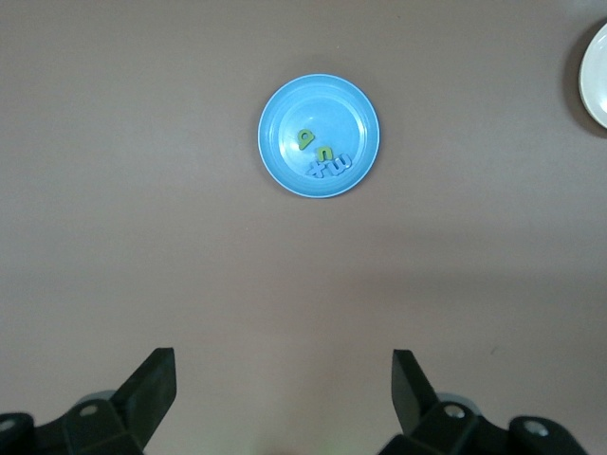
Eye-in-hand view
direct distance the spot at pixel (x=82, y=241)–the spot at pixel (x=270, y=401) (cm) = 45.5
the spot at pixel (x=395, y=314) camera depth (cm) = 66.2
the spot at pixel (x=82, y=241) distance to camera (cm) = 66.1
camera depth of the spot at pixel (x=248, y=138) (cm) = 63.0
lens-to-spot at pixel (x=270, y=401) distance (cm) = 69.1
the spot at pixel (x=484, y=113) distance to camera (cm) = 61.4
